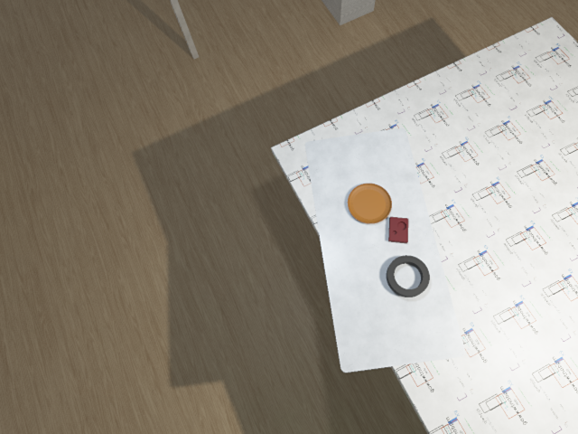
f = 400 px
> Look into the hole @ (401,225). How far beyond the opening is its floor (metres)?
0.007
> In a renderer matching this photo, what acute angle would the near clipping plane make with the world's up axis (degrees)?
69
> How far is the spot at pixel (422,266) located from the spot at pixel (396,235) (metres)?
0.110
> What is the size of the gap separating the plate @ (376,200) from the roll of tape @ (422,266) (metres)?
0.115
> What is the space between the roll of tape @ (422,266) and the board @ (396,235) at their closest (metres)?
0.040
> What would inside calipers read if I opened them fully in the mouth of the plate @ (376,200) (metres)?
0.126
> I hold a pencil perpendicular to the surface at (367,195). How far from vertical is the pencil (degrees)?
0
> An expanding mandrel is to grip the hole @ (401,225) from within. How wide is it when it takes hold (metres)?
0.026
